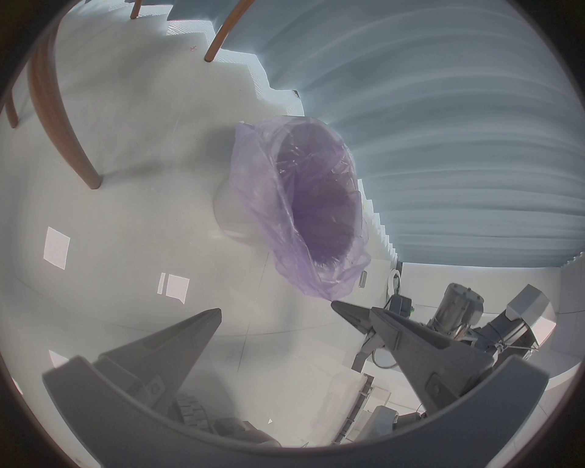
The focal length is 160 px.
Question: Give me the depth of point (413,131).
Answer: ~0.389 metres

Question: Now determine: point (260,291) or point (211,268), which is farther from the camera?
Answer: point (260,291)

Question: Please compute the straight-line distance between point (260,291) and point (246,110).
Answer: ~0.517 metres

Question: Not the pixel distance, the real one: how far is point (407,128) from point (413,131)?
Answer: ~0.023 metres

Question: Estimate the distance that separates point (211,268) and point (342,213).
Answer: ~0.308 metres

